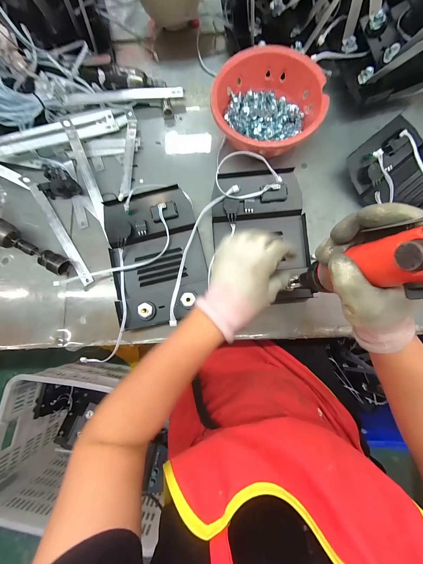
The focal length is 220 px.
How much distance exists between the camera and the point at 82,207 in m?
0.399

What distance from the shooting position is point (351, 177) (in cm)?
36.4

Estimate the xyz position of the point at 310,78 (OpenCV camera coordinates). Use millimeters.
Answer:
(159, -326, 348)

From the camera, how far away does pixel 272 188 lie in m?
0.342

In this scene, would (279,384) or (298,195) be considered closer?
(298,195)

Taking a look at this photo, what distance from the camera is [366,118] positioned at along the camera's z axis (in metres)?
0.404

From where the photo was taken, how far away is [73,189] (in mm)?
381

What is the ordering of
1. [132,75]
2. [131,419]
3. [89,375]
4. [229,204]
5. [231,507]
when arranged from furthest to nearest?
[89,375], [132,75], [229,204], [131,419], [231,507]

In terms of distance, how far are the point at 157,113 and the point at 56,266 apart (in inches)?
13.41

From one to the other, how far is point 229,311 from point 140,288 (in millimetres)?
187

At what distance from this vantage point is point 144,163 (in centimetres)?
41.0

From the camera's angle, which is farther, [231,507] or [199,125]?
[199,125]

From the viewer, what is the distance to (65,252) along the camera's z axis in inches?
14.82

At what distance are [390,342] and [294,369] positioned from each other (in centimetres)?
24.6

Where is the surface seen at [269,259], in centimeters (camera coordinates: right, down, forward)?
(6.5, -2.6, 24.6)

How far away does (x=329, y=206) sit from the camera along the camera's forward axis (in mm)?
374

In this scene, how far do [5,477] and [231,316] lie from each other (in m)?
1.209

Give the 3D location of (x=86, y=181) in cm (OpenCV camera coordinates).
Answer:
(-21.8, -17.5, 38.2)

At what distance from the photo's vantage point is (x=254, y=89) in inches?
15.52

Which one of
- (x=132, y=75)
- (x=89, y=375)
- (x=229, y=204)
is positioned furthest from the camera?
(x=89, y=375)

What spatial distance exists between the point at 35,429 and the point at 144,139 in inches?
47.70

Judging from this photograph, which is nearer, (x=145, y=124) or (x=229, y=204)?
(x=229, y=204)

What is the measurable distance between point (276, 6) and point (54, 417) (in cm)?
155.5
